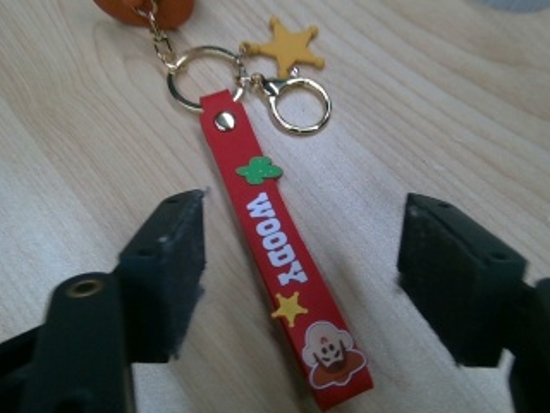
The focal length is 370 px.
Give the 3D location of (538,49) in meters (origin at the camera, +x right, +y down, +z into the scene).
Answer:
(0.113, -0.067, 0.160)

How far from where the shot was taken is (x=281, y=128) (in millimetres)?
140

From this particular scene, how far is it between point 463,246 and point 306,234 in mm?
60

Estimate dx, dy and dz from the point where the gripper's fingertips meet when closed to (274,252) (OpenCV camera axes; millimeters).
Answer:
(-8, 8, 6)

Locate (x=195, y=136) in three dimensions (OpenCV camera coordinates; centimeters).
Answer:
(-2.9, -2.6, 13.7)

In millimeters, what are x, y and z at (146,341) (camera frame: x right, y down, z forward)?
(-26, 27, 74)

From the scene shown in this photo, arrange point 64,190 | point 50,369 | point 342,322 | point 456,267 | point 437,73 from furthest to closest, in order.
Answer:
point 437,73
point 64,190
point 342,322
point 456,267
point 50,369

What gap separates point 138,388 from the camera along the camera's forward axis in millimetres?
111

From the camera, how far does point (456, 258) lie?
76 millimetres

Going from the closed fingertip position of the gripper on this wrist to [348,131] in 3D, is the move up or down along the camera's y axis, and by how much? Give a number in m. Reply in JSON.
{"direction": "up", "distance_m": 0.035}

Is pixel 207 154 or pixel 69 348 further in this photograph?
pixel 207 154

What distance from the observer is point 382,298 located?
12.3 centimetres

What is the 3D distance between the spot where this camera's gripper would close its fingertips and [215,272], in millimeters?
33

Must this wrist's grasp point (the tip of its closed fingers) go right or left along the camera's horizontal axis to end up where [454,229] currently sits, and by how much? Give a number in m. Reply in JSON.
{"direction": "right", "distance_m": 0.030}

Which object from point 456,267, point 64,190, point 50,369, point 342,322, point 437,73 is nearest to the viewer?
point 50,369

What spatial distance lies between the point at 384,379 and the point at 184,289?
0.07 metres

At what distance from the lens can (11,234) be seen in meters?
0.12

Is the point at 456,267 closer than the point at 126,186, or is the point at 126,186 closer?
the point at 456,267

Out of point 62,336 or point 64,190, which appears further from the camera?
point 64,190

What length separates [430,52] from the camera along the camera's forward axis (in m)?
0.15

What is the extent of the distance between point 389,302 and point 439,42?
0.11 metres

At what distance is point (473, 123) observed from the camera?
14.6 cm

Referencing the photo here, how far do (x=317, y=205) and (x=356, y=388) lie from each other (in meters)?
0.06

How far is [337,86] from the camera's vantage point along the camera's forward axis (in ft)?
0.48

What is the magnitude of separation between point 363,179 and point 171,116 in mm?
75

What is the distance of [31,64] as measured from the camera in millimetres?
144

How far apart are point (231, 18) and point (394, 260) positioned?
11.7cm
